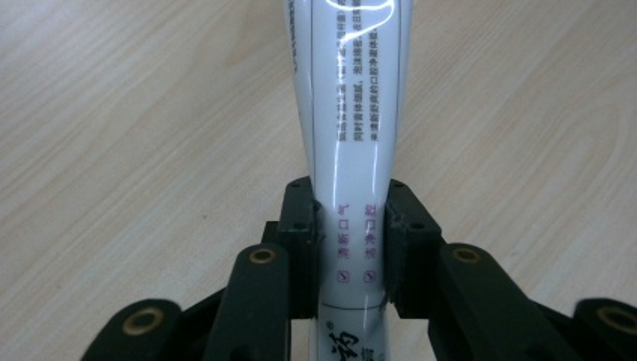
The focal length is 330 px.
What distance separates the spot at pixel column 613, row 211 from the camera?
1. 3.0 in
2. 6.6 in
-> 2. 6.6 in
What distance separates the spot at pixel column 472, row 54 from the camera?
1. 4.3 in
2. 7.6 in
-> 2. 7.6 in
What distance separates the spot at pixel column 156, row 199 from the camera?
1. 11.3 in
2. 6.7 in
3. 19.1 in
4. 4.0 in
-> 2. 6.7 in
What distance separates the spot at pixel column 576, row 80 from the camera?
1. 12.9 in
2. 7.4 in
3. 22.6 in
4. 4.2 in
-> 2. 7.4 in
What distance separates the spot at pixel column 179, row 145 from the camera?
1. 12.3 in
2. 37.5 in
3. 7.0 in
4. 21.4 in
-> 3. 7.0 in
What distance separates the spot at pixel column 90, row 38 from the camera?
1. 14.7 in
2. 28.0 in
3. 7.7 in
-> 3. 7.7 in
